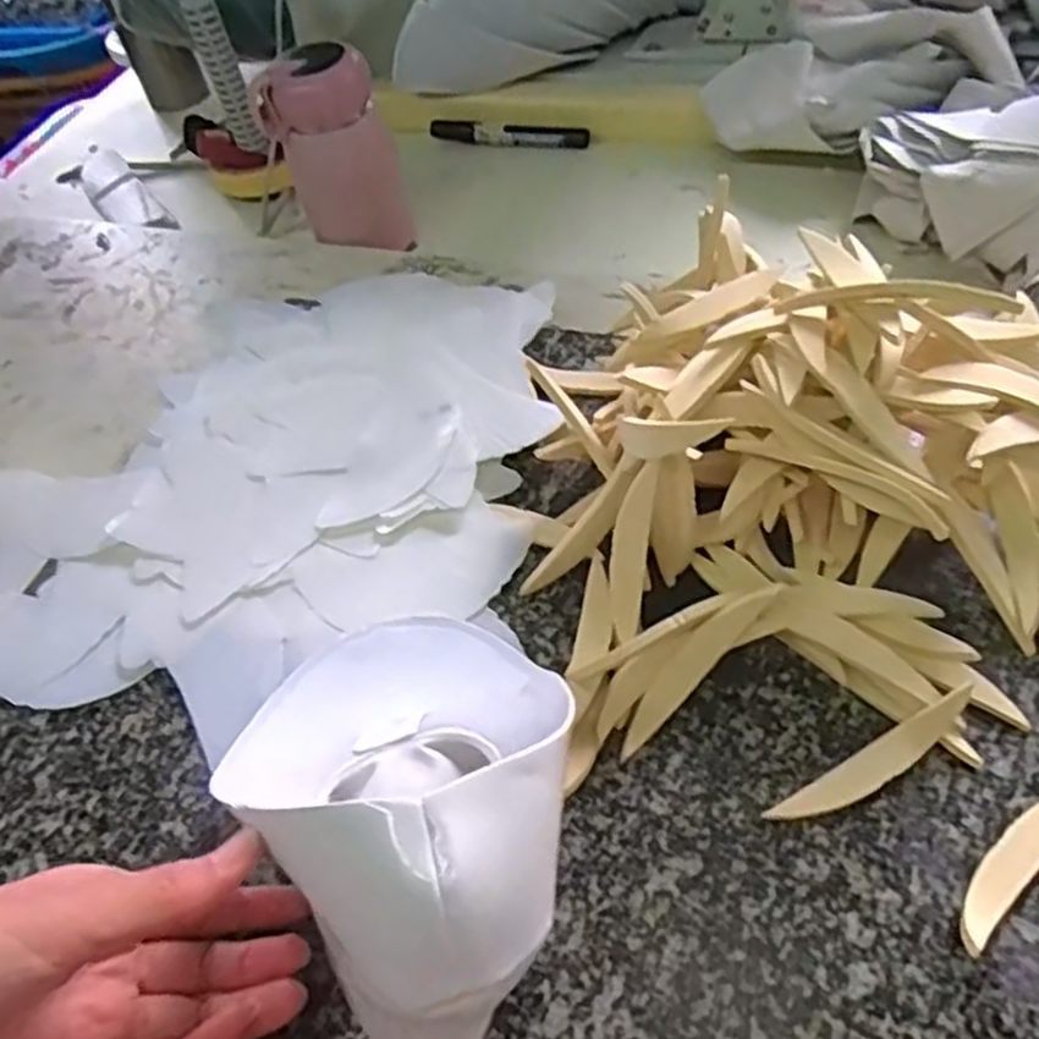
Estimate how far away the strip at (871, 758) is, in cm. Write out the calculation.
Opposite edges: (769, 819), (972, 687)
True size ≈ 9.1 cm
Size in the image = √((972 − 769)² + (819 − 687)²) = 242 px
Focal length ≈ 880 px
Depth = focal length × true size ÷ size in the image = 880 × 9.1 ÷ 242 = 33.1 cm
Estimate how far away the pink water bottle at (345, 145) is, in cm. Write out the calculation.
Opposite edges: (303, 45), (368, 247)
True size ≈ 14.5 cm
Size in the image = √((368 − 303)² + (247 − 45)²) = 212 px
Depth = focal length × true size ÷ size in the image = 880 × 14.5 ÷ 212 = 60.2 cm
